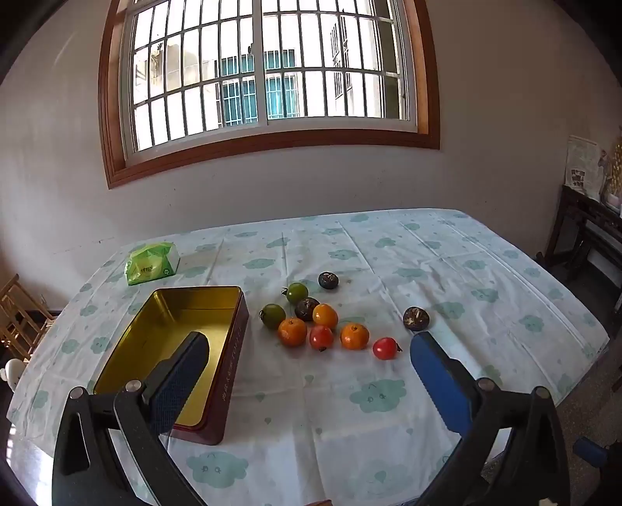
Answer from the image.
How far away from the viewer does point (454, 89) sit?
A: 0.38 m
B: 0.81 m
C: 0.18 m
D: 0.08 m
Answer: B: 0.81 m
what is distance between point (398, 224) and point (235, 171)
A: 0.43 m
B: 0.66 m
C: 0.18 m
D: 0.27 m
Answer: B: 0.66 m
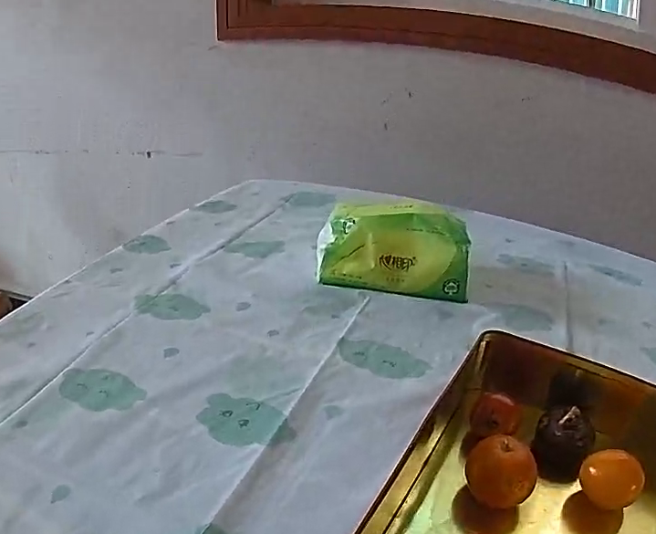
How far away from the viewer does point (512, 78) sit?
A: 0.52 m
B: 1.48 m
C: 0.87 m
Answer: C: 0.87 m
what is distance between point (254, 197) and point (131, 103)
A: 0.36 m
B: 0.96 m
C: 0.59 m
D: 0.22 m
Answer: C: 0.59 m
